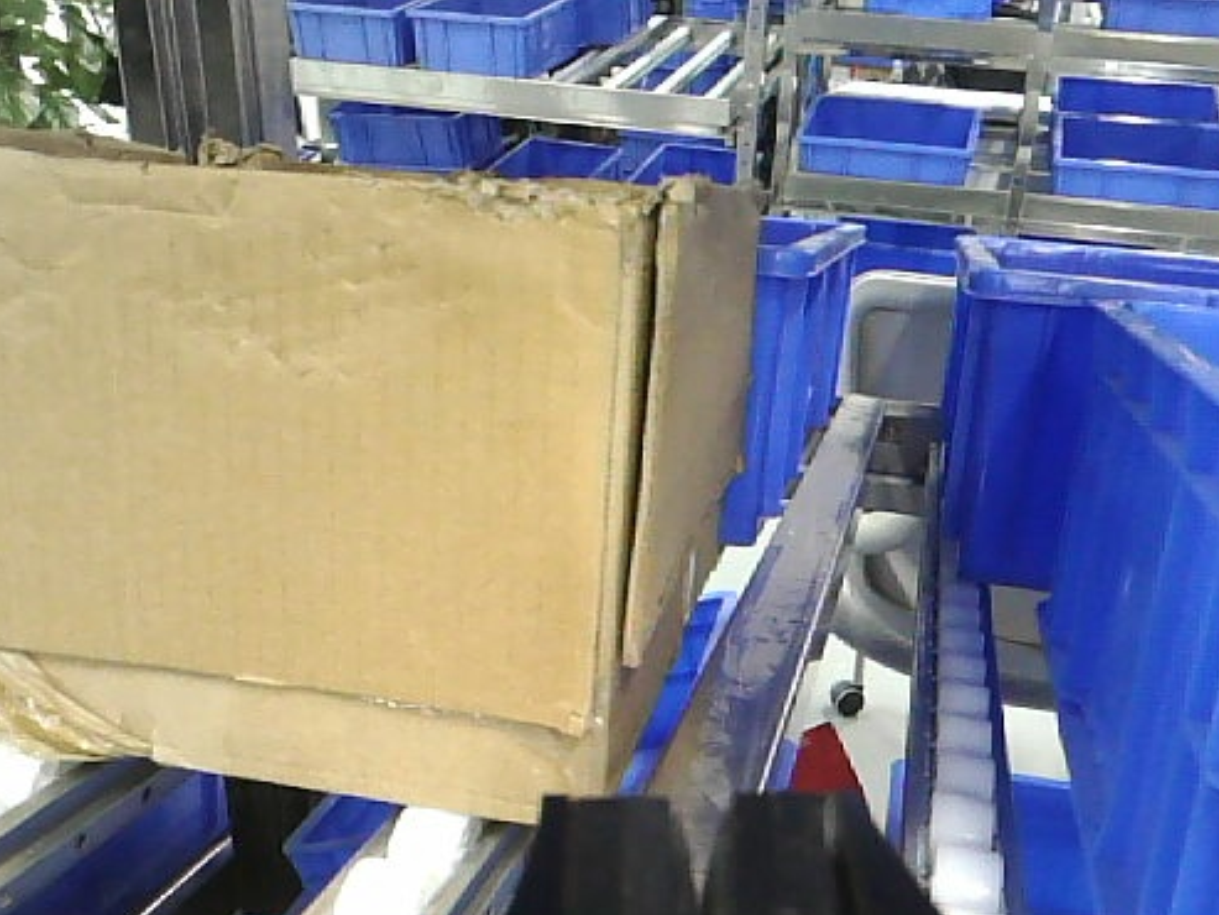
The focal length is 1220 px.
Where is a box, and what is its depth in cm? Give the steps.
Pixel: (320, 480)
Edge pixels: (290, 782), (333, 170)
Apparent size = √((333 - 290)² + (782 - 170)²) = 614 px
Actual size ≈ 19.4 cm
Distance = focal length × actual size / apparent size = 1220 × 19.4 / 614 = 38.5 cm
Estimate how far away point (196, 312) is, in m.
0.355
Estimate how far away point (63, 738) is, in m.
0.407
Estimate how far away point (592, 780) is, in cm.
37.3
